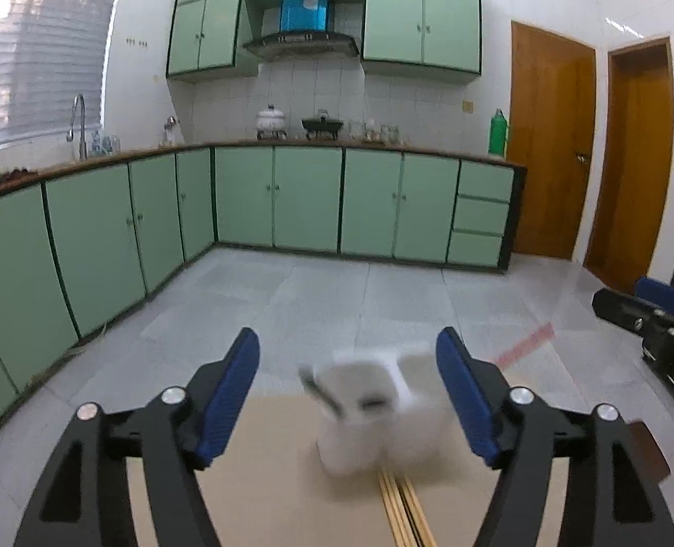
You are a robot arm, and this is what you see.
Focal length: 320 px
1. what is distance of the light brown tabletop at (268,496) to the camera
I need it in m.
0.27 m
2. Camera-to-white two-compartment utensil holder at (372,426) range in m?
0.26 m
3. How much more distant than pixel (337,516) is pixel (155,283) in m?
1.31 m
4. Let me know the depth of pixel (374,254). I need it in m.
2.14 m
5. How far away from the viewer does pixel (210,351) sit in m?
1.22 m
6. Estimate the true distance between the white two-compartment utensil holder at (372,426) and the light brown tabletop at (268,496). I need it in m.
0.15 m
